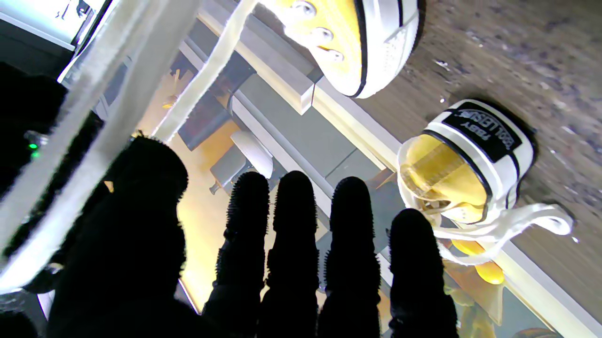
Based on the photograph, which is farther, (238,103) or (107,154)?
(238,103)

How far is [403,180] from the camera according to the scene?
17.6 cm

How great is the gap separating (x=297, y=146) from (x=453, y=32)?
0.410 m

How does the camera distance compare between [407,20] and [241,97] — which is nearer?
[407,20]

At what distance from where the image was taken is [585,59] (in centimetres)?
8.7

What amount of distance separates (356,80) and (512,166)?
10.4cm

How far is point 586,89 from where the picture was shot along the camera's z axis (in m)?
0.095

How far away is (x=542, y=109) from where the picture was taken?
121 mm

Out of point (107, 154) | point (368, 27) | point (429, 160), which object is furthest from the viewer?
point (429, 160)

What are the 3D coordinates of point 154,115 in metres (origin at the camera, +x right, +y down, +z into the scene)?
(-0.376, -0.184, 0.704)

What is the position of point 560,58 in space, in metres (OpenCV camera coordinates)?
(0.101, -0.047, 0.095)

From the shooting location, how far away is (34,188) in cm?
7.9

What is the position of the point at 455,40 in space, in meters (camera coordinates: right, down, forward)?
(0.085, -0.074, 0.133)

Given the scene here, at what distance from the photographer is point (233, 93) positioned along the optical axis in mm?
615

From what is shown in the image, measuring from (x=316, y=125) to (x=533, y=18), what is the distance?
435mm

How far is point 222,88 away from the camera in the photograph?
24.81 inches

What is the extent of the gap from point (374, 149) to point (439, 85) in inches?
10.68

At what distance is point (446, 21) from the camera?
12.8cm

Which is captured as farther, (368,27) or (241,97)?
(241,97)

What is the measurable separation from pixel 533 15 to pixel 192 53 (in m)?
0.743

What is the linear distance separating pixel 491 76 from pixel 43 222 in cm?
20.8

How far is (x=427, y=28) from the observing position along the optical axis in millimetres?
143

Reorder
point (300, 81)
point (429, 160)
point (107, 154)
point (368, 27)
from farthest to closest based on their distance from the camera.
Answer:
point (300, 81)
point (429, 160)
point (368, 27)
point (107, 154)
